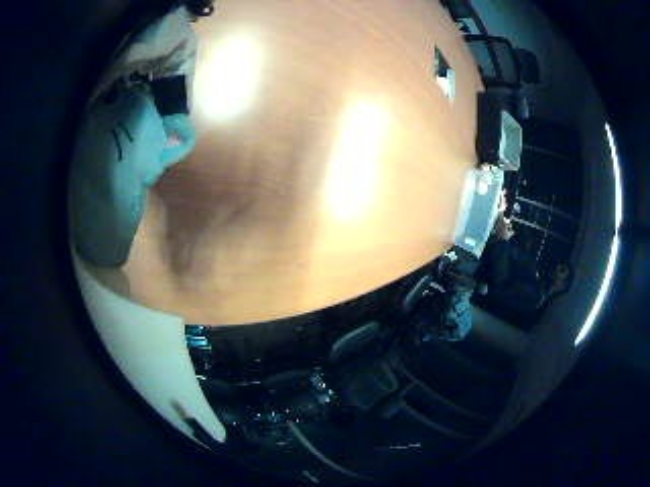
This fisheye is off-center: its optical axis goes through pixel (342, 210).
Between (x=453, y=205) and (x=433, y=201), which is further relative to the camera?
(x=453, y=205)

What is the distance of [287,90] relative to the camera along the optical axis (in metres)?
0.149

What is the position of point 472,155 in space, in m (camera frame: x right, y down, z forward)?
(0.702, -0.285, 0.644)

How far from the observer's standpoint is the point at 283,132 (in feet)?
0.538

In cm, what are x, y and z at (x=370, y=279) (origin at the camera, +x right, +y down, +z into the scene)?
(6.8, 17.8, 35.7)

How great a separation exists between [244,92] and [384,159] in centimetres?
24.0

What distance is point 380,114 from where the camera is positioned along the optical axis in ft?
0.774

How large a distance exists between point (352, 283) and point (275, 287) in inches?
6.74

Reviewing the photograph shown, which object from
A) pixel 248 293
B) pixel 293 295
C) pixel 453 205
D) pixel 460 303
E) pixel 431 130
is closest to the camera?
pixel 248 293

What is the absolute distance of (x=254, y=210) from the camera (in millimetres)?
171

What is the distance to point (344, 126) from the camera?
0.677 ft

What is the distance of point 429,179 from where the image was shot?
393 mm

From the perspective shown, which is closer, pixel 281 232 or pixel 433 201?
pixel 281 232

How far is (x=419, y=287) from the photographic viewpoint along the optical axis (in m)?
1.416

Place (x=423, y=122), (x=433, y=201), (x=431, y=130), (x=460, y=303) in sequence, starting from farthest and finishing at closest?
(x=460, y=303) → (x=433, y=201) → (x=431, y=130) → (x=423, y=122)

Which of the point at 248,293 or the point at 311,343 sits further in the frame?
the point at 311,343

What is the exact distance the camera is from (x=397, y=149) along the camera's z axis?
11.10 inches

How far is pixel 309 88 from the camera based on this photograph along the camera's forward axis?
162mm

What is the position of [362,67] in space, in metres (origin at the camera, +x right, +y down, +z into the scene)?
(0.031, -0.226, 0.189)

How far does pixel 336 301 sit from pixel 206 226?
0.290 metres

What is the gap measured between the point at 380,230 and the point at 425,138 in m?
0.253

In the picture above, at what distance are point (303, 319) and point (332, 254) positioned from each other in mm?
1577

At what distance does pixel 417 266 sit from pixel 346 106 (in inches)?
22.46
